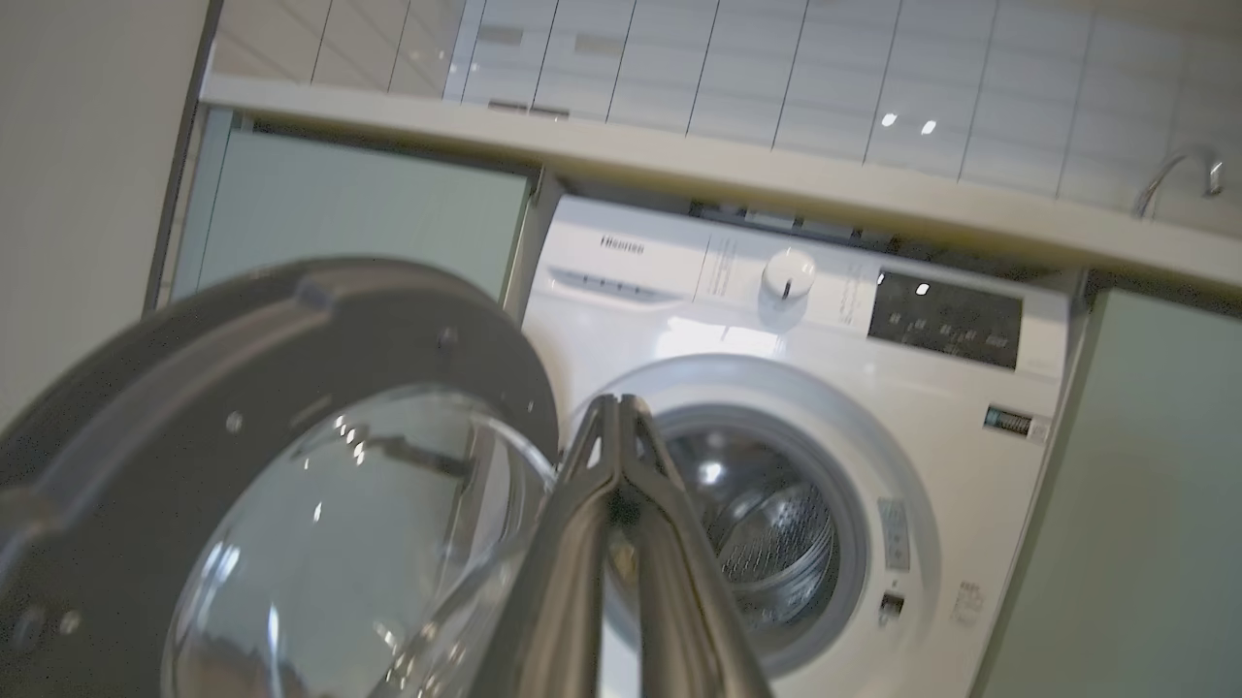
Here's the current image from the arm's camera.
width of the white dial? 5.2 centimetres.
